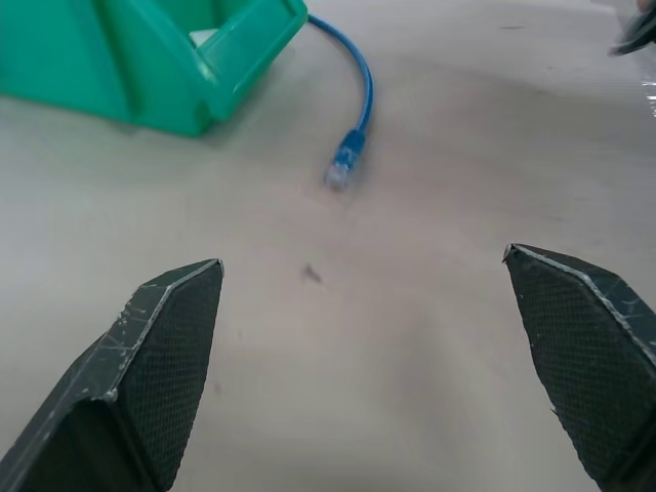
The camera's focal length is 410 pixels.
Prompt: Which one is closer up, the surface at <319, 284> or the surface at <185, 447>?
Response: the surface at <185, 447>

Prompt: Which one is closer up, the surface at <178, 325> or the surface at <218, 160>?
Response: the surface at <178, 325>

Prompt: Which one is closer up, the surface at <286, 15> or the surface at <94, 37>?
Response: the surface at <94, 37>

Prompt: Depth reading at the surface at <354, 138>?
Response: 20.1 cm

